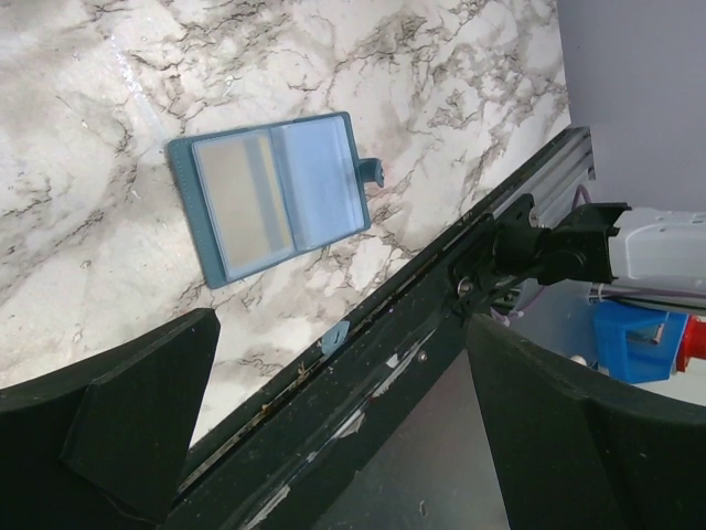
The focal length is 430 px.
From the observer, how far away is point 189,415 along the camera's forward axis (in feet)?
0.414

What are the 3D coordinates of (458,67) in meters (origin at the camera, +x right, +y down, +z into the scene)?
(0.111, -0.220, 0.468)

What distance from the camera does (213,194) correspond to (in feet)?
0.959

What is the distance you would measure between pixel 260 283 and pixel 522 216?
395 millimetres

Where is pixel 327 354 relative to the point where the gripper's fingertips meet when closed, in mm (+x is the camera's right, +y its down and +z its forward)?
(-20, 60, 252)

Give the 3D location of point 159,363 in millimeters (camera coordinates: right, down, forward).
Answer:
(-49, 23, 107)

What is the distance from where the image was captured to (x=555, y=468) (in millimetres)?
82

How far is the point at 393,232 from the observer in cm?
42.8

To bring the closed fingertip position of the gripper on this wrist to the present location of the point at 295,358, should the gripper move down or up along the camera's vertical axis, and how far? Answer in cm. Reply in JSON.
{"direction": "down", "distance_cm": 5.6}

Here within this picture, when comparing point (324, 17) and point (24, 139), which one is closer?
point (24, 139)

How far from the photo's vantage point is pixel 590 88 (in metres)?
0.659

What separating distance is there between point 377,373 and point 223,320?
18.4 centimetres

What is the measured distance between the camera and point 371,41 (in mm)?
380

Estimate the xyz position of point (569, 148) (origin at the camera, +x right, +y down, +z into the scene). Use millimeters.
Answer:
(334, -190, 671)

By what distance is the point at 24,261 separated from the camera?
235mm

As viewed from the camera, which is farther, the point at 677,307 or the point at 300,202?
the point at 677,307

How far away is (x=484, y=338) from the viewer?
12.9 centimetres

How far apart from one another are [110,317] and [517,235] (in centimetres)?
43.1

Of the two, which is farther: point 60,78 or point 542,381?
point 60,78

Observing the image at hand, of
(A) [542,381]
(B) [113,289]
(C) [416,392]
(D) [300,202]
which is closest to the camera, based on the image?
(A) [542,381]

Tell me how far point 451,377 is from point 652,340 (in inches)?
22.66

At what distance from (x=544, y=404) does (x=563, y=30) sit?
0.722 metres

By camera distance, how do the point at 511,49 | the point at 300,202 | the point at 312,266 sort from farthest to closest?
the point at 511,49
the point at 312,266
the point at 300,202

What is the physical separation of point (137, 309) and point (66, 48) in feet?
0.508

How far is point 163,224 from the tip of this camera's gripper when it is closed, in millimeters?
185

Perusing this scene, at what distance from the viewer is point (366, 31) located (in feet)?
1.234

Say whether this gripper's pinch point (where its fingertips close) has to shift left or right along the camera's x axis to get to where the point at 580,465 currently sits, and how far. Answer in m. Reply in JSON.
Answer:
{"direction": "right", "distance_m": 0.045}
